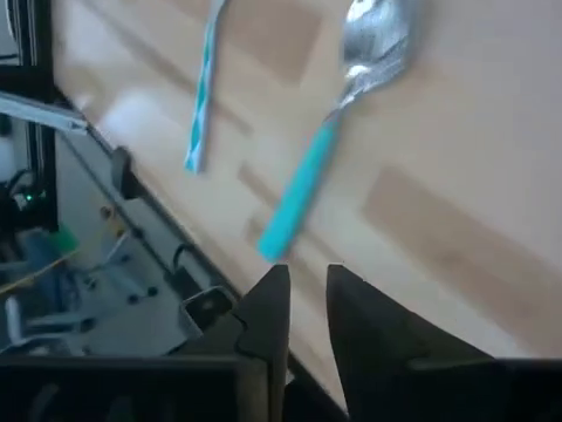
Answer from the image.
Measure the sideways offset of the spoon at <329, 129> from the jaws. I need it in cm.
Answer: 2.3 cm to the right
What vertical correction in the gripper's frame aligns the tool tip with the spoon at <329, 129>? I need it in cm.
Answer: 2.4 cm up
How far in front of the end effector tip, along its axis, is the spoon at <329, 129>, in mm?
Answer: Around 129 mm
